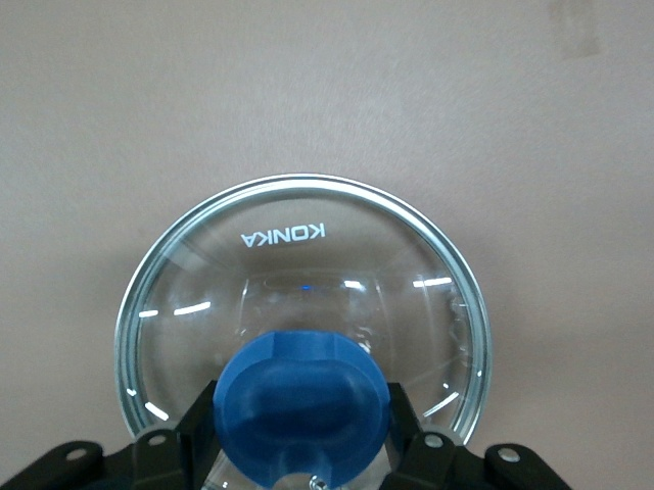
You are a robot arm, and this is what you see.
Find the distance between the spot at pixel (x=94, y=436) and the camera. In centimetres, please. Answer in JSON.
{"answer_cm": 19.9}
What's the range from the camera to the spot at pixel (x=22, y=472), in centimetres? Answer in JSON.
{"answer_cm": 9.7}
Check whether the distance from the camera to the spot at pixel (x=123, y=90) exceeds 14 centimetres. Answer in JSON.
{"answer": true}
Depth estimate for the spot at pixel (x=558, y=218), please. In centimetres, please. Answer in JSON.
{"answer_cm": 19.7}
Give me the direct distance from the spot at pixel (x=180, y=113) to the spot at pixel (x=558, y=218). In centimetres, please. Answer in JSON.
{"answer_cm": 19.2}
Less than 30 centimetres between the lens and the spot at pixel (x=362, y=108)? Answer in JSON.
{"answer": true}
